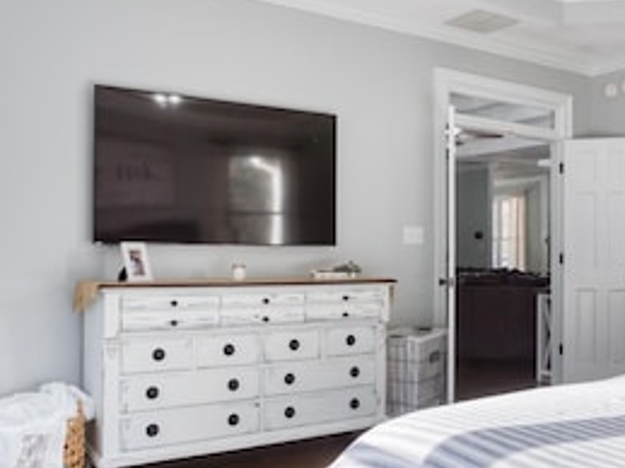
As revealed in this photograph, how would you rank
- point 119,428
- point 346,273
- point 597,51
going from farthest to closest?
point 597,51 > point 346,273 > point 119,428

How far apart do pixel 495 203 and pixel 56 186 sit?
6543 millimetres

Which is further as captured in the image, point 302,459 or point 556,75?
point 556,75

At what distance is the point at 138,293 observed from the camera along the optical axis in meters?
3.39

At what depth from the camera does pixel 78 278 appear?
147 inches

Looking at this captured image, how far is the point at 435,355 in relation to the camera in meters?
4.51

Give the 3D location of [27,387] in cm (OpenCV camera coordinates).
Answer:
(-135, 74, 359)

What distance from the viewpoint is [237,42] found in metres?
4.21

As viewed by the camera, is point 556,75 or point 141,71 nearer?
point 141,71

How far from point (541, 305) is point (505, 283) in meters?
0.75

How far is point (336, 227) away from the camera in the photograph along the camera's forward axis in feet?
14.6

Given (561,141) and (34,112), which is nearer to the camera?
(34,112)

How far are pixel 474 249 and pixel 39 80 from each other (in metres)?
6.57

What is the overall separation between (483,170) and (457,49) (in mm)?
4420

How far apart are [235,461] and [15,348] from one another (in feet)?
4.00

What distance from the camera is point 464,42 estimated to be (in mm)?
4984

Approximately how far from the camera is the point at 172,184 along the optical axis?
392 cm

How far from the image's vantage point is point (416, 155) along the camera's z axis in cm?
481

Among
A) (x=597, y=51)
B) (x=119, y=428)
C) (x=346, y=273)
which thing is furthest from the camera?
(x=597, y=51)

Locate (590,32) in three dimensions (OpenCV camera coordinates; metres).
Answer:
(1.93, -1.39, 4.81)

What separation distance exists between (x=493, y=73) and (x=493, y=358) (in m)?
2.98

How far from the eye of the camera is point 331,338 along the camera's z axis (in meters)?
3.91

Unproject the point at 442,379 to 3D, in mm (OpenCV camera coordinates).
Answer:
(870, 960, 4620)
